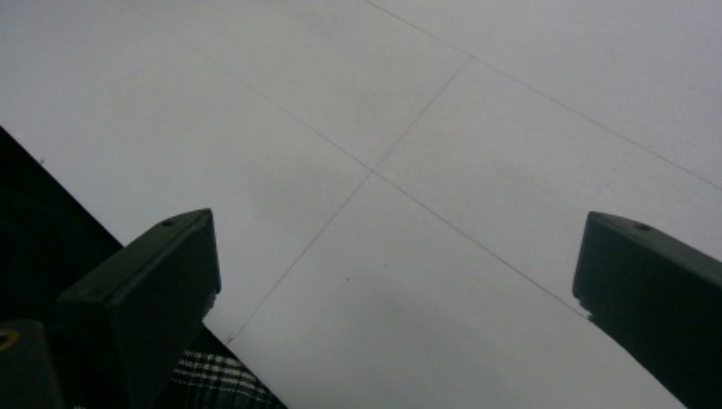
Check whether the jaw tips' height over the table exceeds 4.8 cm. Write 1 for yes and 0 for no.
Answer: 1.
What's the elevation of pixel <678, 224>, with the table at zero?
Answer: About 0.0 cm.
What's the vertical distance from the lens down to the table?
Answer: About 17.6 cm.
